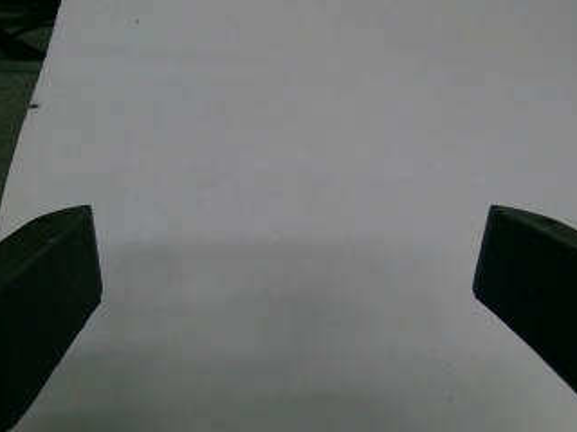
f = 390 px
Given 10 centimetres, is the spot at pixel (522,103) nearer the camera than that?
No
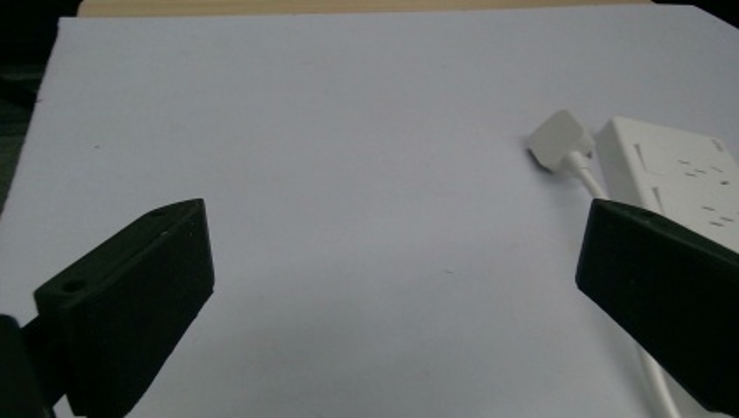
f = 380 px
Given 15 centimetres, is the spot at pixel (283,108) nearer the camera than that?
No
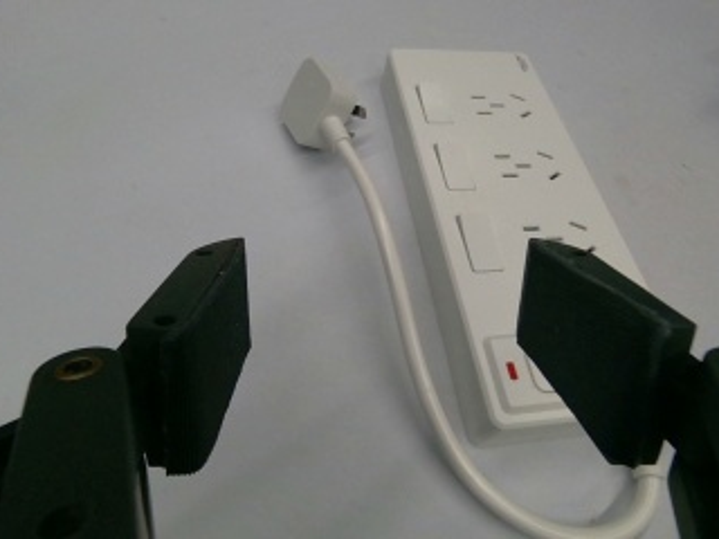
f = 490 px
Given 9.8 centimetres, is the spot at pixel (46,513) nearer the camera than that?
Yes
